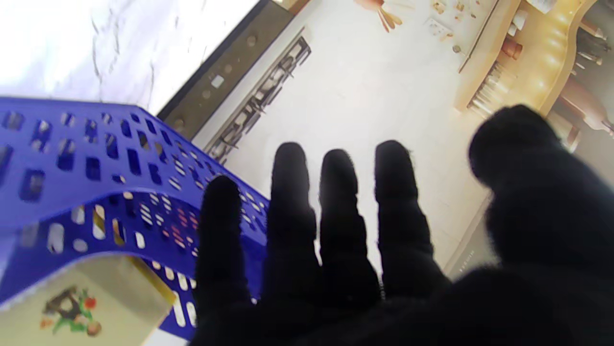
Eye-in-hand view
Checking: how far is the surface at column 439, row 167 from my camera right now in metres?
Answer: 0.571
Distance between the surface at column 529, row 30 and the surface at column 170, row 43 please
Use metres.
Answer: 0.782
Need depth of the surface at column 120, row 160 from the camera. Use metres.
Answer: 0.227
What distance separates the surface at column 463, row 53 from the camera in metres?
Answer: 0.594
Between the surface at column 272, row 21 and the surface at column 463, row 53, what's the distance in metres?
Answer: 0.442
Now determine: the surface at column 529, row 30 or the surface at column 170, row 43, which is farther from the camera?
Answer: surface at column 529, row 30
How far is the surface at column 439, row 167 to the surface at column 420, row 35 in metres?
Answer: 0.307
From the camera, how far is the surface at column 420, row 35 in metres?
Answer: 0.595
